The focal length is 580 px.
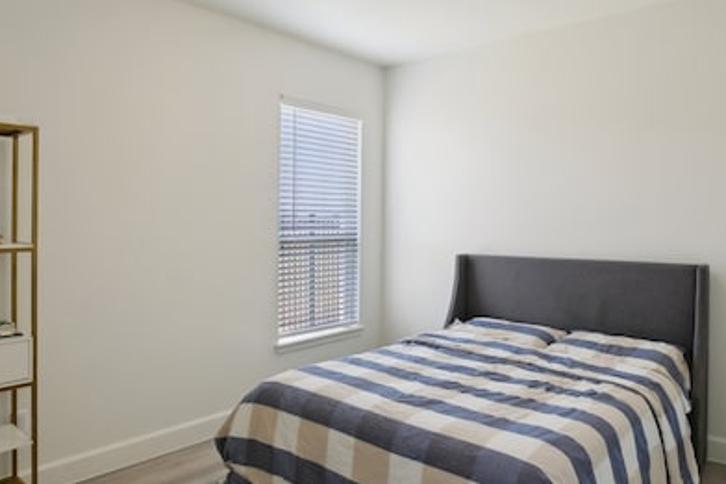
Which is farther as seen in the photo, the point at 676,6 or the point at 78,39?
the point at 676,6

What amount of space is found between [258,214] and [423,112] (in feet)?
5.29

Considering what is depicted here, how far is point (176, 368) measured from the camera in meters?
3.36

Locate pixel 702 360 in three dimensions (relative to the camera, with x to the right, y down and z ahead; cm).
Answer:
(177, 61, 312)

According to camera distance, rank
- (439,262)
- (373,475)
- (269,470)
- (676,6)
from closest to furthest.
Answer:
(373,475) → (269,470) → (676,6) → (439,262)

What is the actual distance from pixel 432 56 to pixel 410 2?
1157mm

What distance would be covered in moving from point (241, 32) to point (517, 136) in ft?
6.51

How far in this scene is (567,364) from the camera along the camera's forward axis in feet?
9.51

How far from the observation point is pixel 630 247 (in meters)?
3.57

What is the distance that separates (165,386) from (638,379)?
8.03 ft

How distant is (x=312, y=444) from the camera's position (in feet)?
7.69

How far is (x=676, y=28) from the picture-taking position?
3.34 meters

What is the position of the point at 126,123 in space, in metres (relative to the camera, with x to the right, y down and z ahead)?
(-1.27, -0.64, 3.04)

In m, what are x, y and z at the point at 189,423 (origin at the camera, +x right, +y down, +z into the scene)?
(-1.03, 1.07, 3.43)

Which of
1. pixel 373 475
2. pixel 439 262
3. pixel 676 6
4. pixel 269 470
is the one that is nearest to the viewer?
pixel 373 475

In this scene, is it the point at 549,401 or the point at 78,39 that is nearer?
the point at 549,401

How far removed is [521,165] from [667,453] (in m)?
2.05

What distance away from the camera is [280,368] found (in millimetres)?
3981

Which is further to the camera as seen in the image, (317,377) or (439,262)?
(439,262)

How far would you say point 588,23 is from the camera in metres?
3.67

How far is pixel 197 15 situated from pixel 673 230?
10.0 feet

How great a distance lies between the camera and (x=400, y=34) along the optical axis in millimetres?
3851

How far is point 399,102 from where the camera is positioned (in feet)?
15.3
